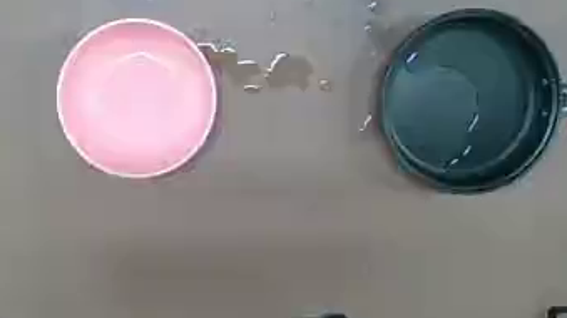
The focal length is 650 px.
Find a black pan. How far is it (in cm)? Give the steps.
Position in the image: (475, 94)
Edge pixels: (476, 9), (543, 150)
Apparent span = √((543 - 476)² + (150 - 9)²) = 156 px
Real span ≈ 14.1 cm
Depth = focal length × real span / apparent span = 650 × 14.1 / 156 = 58.8 cm
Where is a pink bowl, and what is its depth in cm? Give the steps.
Position in the image: (137, 86)
Edge pixels: (57, 98), (216, 98)
Apparent span = 216 - 57 = 159 px
Real span ≈ 13.6 cm
Depth = focal length × real span / apparent span = 650 × 13.6 / 159 = 55.6 cm
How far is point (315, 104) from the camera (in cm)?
59.8
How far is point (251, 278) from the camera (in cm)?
61.7
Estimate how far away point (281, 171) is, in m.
0.606
